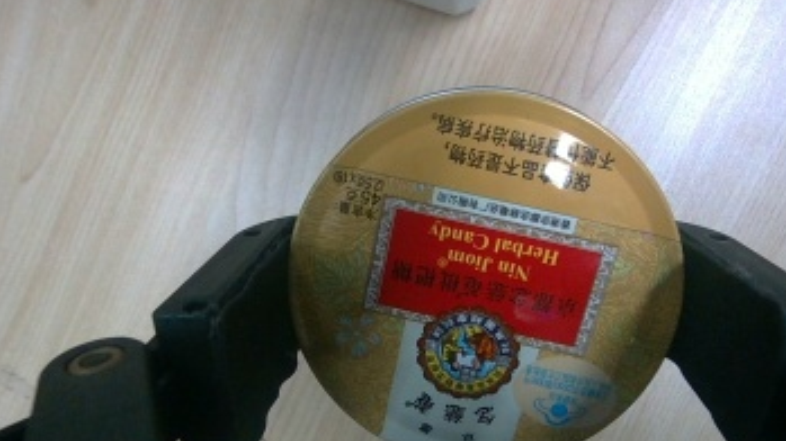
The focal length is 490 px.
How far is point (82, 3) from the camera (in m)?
0.225
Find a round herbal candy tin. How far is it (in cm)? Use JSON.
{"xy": [487, 277], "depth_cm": 8.4}
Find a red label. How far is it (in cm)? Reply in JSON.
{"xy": [460, 264], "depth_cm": 8.3}
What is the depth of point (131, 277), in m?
0.235
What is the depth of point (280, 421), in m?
0.233
